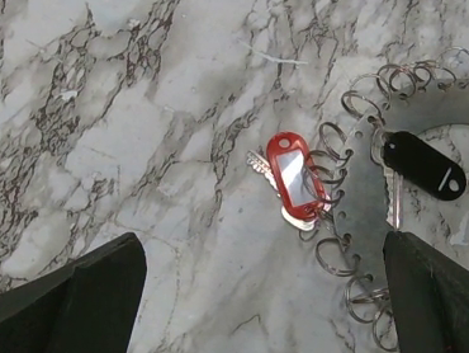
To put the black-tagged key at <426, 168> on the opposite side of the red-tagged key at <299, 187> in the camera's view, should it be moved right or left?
Left.
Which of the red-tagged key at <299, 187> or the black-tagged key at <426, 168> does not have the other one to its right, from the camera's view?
The black-tagged key.
